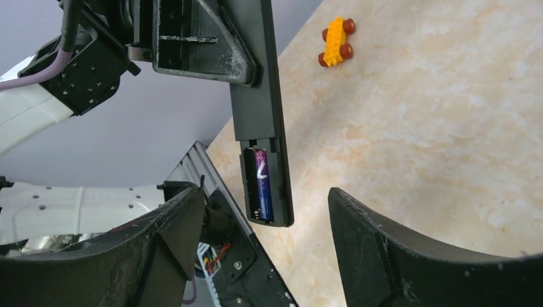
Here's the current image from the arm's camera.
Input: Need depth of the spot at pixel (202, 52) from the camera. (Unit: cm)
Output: Looks like 17.8 cm.
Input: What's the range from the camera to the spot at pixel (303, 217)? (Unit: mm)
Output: Depth: 441 mm.
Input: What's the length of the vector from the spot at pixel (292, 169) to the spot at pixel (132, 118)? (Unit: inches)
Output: 16.2 in
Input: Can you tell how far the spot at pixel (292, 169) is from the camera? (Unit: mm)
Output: About 497 mm from the camera.
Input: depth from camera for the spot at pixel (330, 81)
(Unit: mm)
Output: It's about 528 mm away.
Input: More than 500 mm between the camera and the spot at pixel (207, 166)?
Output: yep
